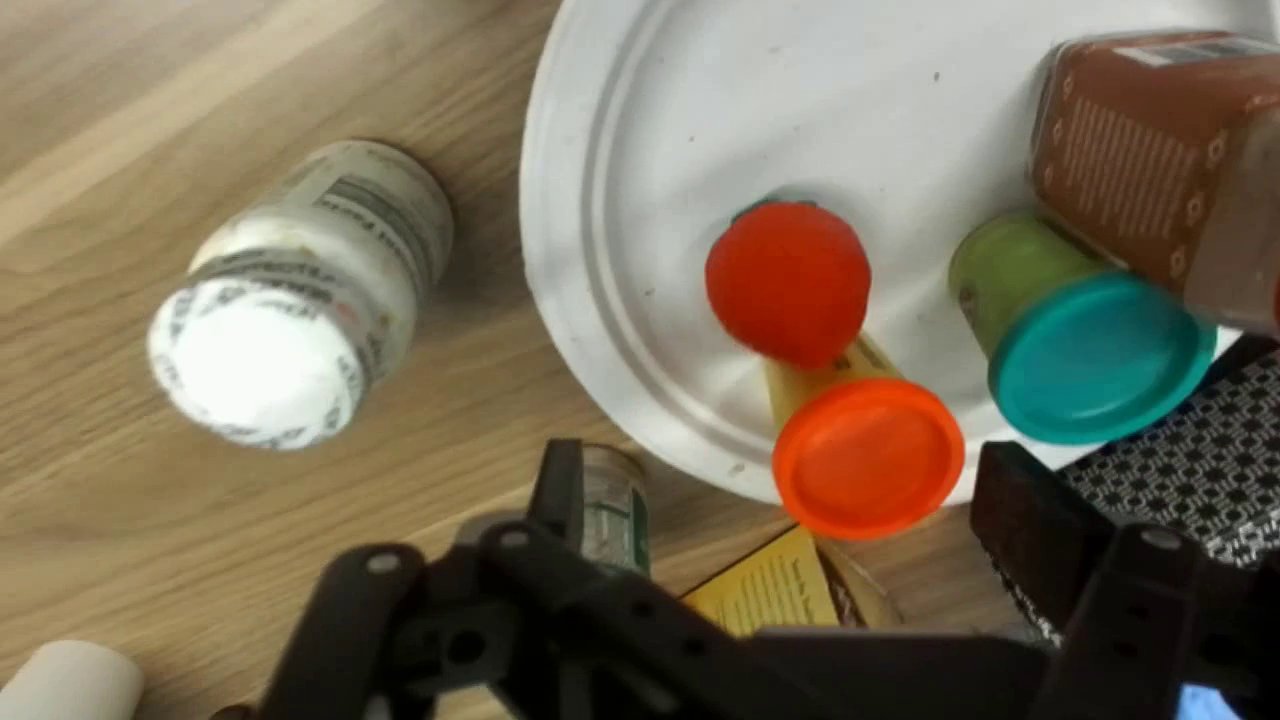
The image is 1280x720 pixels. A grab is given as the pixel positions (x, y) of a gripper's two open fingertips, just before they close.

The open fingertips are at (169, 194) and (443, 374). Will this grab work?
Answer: Yes

